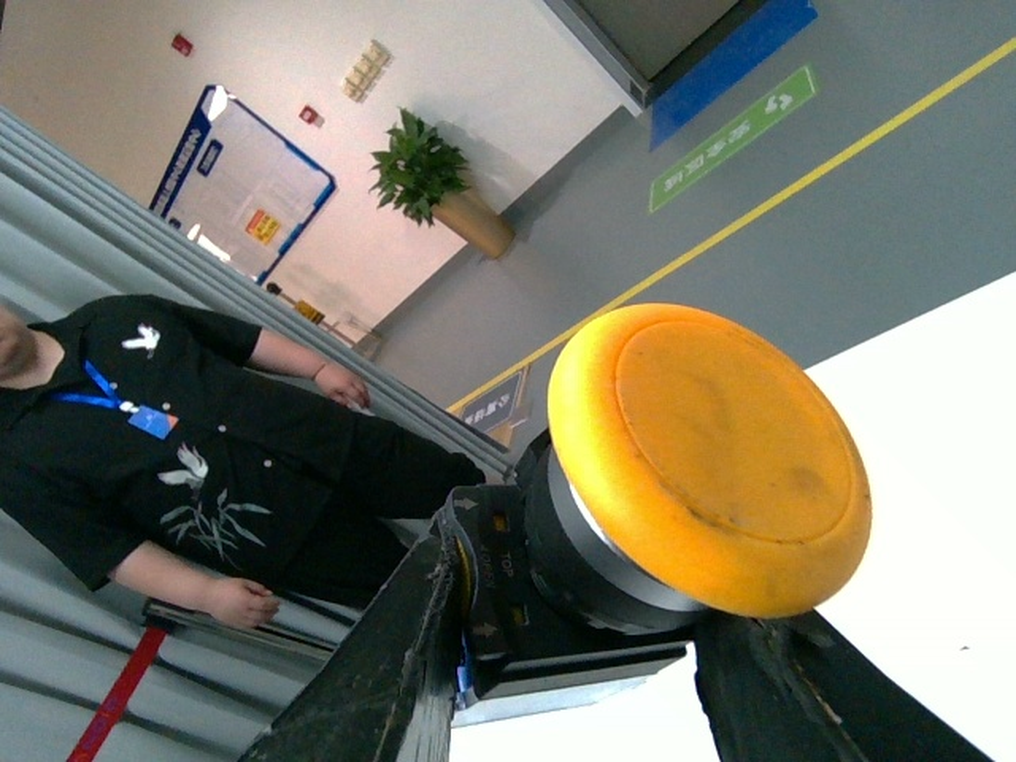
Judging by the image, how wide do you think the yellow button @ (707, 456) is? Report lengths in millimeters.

Measured across, the yellow button @ (707, 456) comes to 40 mm.

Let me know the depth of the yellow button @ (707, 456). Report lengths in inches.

The camera is separated from the yellow button @ (707, 456) by 2.6 in.

